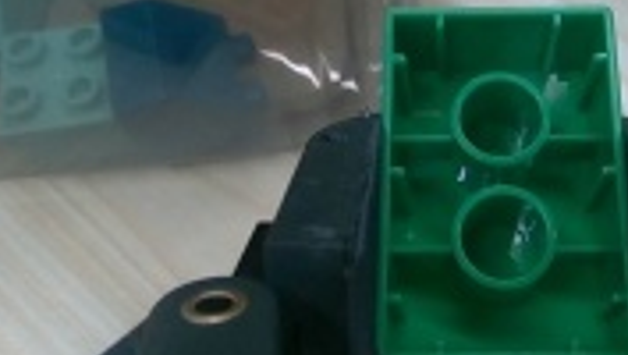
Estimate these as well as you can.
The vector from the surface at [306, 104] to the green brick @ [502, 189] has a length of 120 mm.
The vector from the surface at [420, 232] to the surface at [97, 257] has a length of 147 mm.
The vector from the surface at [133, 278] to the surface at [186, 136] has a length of 40 mm.
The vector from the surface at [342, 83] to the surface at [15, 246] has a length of 102 mm.
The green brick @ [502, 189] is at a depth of 88 mm.
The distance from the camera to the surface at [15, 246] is 227 mm.
